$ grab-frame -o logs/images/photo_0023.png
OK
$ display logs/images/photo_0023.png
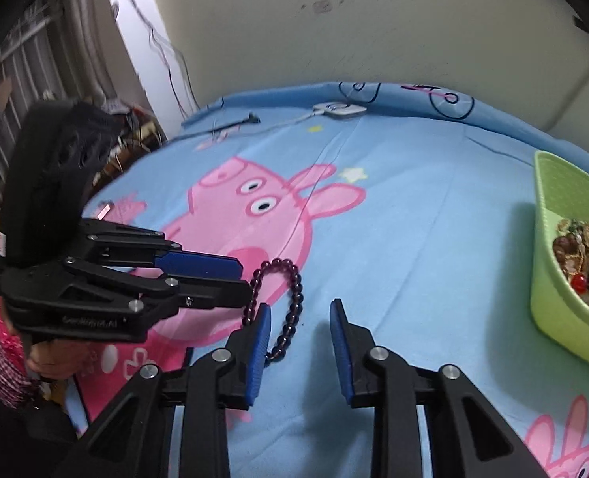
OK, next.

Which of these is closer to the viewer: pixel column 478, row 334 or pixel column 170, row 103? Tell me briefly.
Pixel column 478, row 334 sits closer.
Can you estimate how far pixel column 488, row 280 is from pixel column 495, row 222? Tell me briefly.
Roughly 6.1 cm.
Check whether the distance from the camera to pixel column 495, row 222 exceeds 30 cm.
no
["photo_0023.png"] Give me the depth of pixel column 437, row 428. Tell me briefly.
It's 4.8 cm away.
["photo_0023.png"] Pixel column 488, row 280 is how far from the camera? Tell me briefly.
The camera is 11.6 cm from pixel column 488, row 280.
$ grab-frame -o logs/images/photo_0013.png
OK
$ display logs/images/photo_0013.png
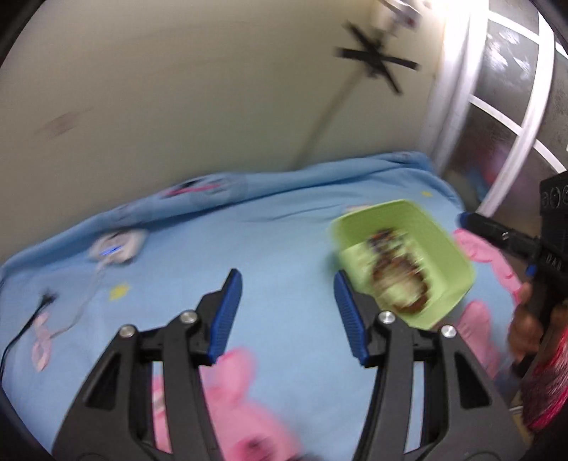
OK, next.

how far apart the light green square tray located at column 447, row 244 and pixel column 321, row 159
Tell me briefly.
They're about 26.7 cm apart.
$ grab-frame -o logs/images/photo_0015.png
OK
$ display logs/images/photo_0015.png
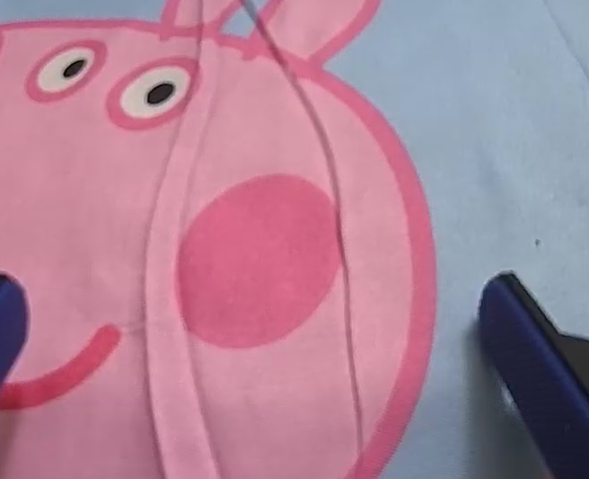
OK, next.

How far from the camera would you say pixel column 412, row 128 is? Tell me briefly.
About 15.3 cm.
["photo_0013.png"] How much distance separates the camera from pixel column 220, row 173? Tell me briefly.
Around 30.8 cm.
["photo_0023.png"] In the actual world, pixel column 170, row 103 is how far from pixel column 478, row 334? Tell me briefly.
Looks like 89.2 cm.
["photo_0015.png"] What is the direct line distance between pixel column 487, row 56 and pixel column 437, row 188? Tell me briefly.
It's about 5.5 cm.
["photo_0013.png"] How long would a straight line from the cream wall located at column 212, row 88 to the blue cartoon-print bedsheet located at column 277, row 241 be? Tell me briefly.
I'd say 22.2 cm.
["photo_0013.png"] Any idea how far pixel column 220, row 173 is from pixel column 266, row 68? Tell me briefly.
Looks like 16.7 cm.
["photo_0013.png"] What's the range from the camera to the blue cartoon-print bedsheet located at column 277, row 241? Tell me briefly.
Estimated at 29.1 cm.
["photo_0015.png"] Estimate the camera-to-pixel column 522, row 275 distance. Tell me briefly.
It's about 12.5 cm away.
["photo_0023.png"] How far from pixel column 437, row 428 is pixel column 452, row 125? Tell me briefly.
approx 33.9 cm
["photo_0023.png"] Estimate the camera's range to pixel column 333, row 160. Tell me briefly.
Roughly 25.5 cm.
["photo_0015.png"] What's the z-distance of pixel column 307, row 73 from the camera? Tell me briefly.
About 16.9 cm.
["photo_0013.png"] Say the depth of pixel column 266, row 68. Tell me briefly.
The depth is 24.0 cm.
